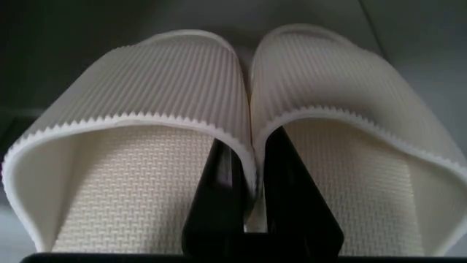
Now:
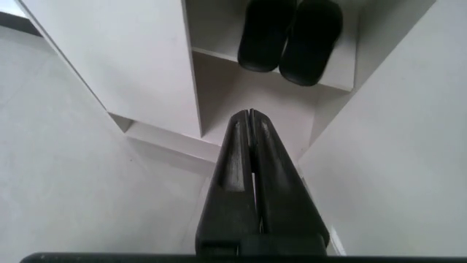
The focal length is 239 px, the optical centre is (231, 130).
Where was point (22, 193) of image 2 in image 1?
out of view
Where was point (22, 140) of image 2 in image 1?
out of view
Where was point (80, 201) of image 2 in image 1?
out of view
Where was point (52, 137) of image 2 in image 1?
out of view
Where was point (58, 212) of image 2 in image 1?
out of view
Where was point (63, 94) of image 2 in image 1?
out of view
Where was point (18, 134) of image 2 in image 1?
out of view
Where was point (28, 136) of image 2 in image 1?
out of view
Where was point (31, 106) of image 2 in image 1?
out of view
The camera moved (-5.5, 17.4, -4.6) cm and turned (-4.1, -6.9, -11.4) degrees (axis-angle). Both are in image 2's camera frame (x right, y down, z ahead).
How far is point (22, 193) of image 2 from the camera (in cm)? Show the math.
In image 1: out of view, so can't triangulate
Depth ≈ 63.8 cm
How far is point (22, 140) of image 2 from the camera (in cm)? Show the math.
In image 1: out of view, so can't triangulate
Depth ≈ 71.0 cm
